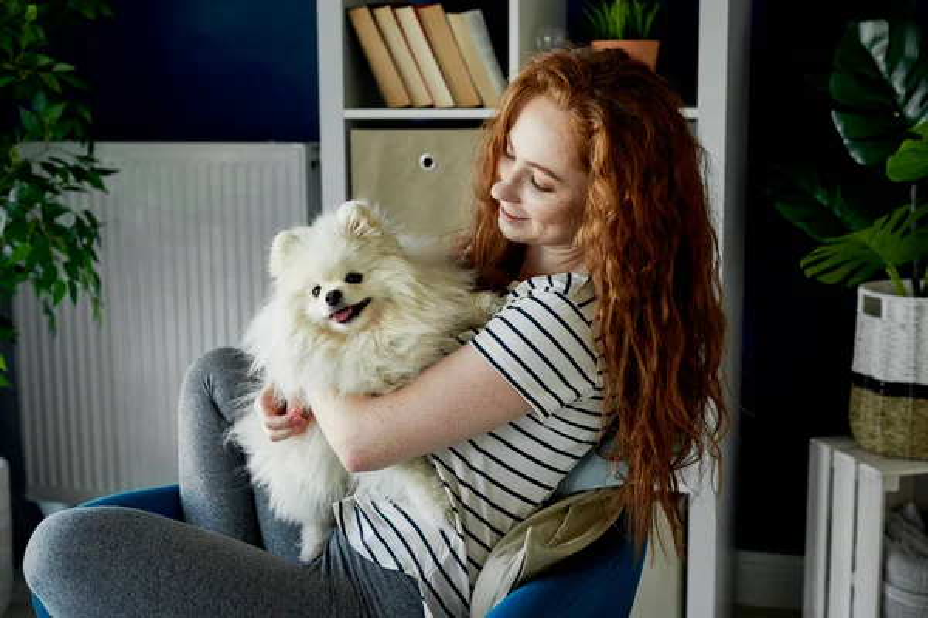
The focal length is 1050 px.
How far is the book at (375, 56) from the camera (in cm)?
231.6
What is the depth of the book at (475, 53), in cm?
226.8
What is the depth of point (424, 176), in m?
2.29
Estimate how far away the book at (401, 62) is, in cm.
231.2
